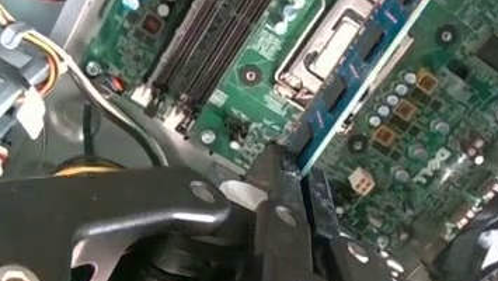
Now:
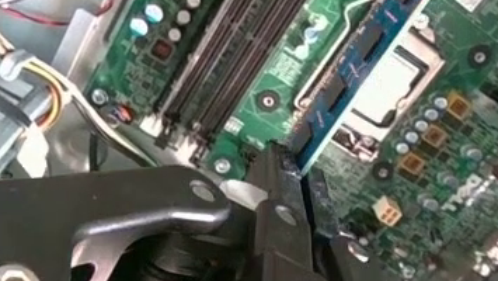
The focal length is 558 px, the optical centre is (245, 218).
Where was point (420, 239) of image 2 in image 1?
[393, 210]
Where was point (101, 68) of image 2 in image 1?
[95, 42]
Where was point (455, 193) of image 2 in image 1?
[425, 166]
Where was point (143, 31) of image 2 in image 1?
[134, 6]
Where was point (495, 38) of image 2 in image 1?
[461, 18]
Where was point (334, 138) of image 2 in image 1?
hidden
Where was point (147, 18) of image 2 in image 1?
out of view
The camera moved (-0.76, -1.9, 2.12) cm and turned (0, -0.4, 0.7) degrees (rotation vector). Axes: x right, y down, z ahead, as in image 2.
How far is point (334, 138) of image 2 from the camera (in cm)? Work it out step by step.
In image 1: hidden, so can't triangulate
Depth by eye: about 28.8 cm
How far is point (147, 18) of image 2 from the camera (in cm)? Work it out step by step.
In image 1: out of view, so can't triangulate
Depth by eye: about 25.6 cm
